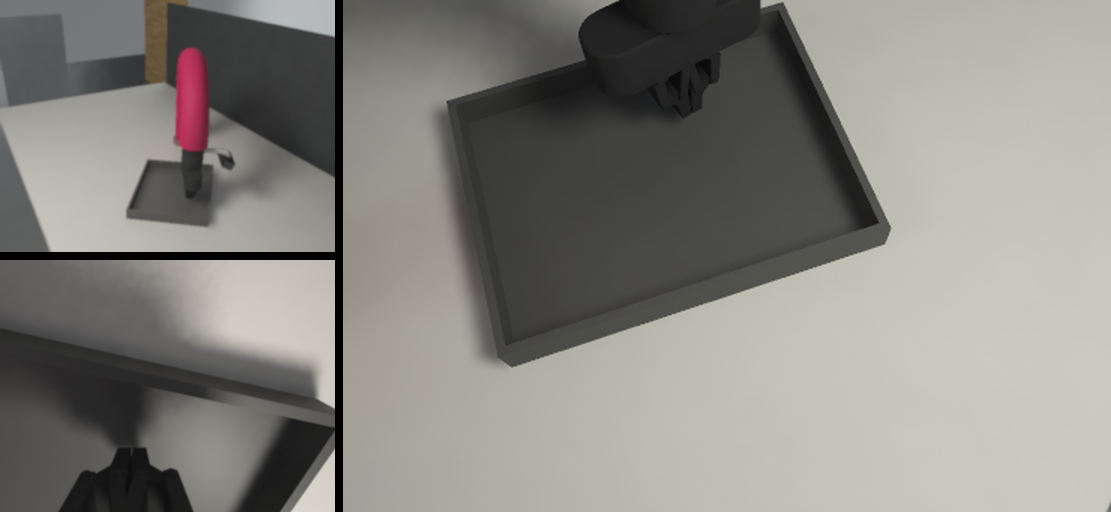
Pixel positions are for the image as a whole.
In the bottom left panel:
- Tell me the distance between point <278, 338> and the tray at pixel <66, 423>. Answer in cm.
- 13.8 centimeters
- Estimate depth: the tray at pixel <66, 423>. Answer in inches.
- 5.4 inches
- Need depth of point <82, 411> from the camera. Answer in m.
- 0.135 meters
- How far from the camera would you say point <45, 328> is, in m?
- 0.121 meters
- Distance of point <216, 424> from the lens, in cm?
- 14.4 centimeters
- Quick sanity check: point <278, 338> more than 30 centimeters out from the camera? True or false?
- False
